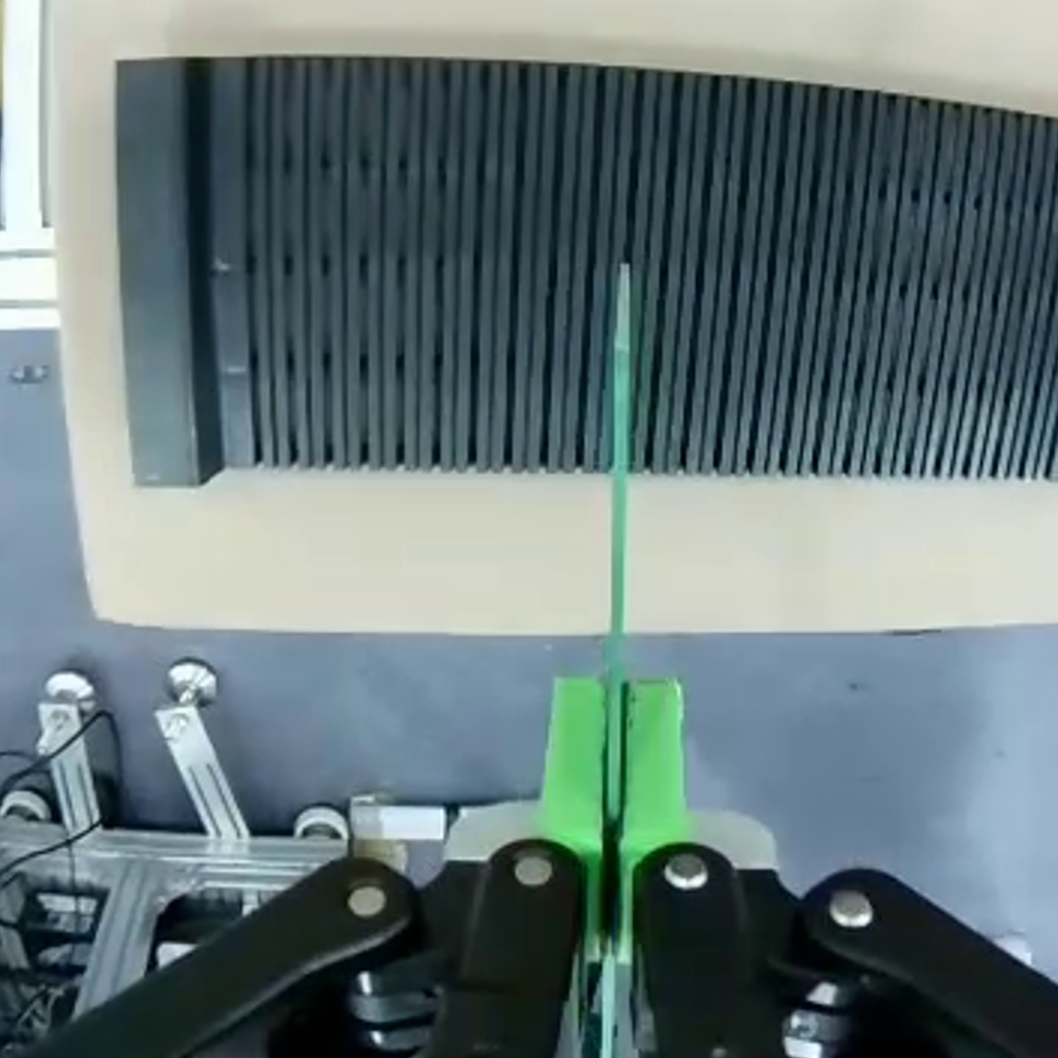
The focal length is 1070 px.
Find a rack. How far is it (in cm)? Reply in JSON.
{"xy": [415, 277], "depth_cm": 43.9}
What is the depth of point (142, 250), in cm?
39.8
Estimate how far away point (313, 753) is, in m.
1.566
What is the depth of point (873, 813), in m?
1.735
